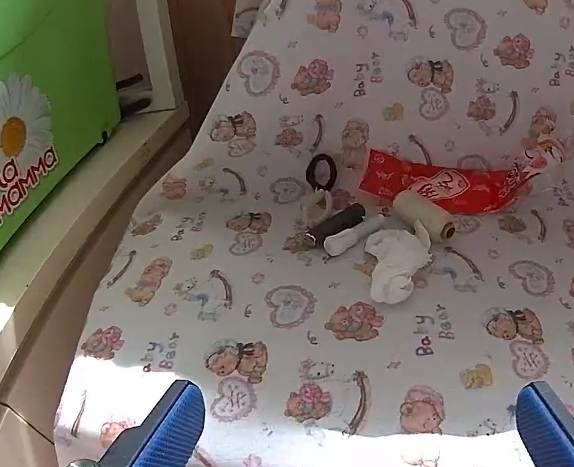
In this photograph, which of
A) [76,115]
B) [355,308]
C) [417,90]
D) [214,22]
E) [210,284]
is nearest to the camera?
[355,308]

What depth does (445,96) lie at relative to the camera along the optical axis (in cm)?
30.7

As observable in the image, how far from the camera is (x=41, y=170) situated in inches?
13.68

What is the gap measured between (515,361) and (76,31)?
1.594 feet

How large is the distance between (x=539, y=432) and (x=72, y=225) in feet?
1.205

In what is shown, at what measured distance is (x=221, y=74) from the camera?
26.03 inches

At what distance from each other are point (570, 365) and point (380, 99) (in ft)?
0.821

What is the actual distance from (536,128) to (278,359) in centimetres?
28.5

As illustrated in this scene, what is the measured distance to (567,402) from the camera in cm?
16.9

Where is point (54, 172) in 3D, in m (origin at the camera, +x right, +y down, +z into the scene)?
(-0.240, -0.066, 0.367)

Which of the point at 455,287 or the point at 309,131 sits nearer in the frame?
the point at 455,287

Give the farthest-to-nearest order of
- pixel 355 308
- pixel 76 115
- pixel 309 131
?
pixel 76 115
pixel 309 131
pixel 355 308

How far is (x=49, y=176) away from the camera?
36.0cm

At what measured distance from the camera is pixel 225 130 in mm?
316

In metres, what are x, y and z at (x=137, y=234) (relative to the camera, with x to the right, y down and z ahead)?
(-0.133, -0.001, 0.345)

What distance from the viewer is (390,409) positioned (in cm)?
19.0

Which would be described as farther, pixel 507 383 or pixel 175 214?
pixel 175 214

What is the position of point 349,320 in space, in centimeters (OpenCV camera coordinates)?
(3.7, 5.2, 24.0)

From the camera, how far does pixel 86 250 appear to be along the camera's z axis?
360 mm

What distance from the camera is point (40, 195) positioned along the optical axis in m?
0.349

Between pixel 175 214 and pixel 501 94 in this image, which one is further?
pixel 175 214

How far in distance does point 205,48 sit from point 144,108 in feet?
0.639
